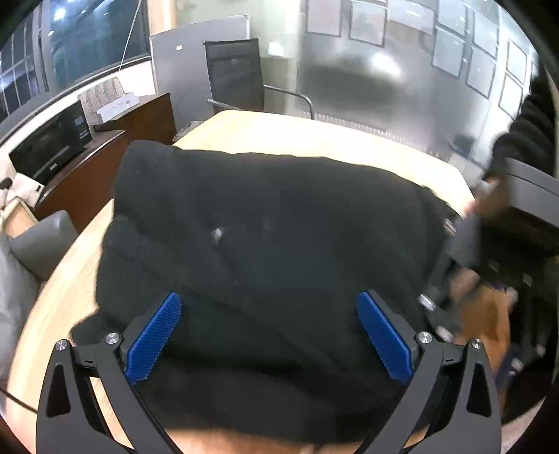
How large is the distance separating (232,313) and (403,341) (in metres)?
0.092

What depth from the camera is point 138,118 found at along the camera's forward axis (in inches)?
41.27

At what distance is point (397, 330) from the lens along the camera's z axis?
0.074 meters

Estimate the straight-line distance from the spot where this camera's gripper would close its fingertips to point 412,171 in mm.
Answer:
340

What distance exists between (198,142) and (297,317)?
35.3 centimetres

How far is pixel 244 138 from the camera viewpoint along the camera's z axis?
36.2cm

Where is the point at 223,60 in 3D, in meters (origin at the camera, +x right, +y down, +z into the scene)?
(-0.262, -0.914, 0.867)

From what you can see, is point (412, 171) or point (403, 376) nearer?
point (403, 376)

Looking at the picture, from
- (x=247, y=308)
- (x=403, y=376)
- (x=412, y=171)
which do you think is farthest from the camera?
(x=412, y=171)

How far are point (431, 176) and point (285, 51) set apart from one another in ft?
4.171

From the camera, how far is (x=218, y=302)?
0.396 ft

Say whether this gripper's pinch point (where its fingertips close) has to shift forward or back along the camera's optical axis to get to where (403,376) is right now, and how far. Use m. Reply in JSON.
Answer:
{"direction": "back", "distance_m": 0.075}

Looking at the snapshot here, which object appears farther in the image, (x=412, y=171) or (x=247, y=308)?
(x=412, y=171)

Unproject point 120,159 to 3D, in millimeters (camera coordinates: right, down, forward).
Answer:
(-841, -400, 932)

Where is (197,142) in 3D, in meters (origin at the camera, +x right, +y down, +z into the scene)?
(-0.137, -0.164, 0.357)

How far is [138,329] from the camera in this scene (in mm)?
73

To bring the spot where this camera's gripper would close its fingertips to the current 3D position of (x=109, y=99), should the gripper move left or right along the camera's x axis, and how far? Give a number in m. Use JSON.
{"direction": "left", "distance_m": 1.148}

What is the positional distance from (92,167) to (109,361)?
1.163m

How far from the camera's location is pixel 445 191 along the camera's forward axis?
0.289m

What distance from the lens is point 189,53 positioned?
1.047 m

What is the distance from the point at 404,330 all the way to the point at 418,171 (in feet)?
1.178

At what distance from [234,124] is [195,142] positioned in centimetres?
10.2

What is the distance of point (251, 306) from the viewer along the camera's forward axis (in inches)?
4.76

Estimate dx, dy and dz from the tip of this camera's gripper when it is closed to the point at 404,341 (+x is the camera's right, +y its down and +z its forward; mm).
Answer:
(52, 8, -65)

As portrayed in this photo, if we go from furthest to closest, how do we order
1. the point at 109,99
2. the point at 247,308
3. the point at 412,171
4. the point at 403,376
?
the point at 109,99 → the point at 412,171 → the point at 247,308 → the point at 403,376

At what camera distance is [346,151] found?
0.339 metres
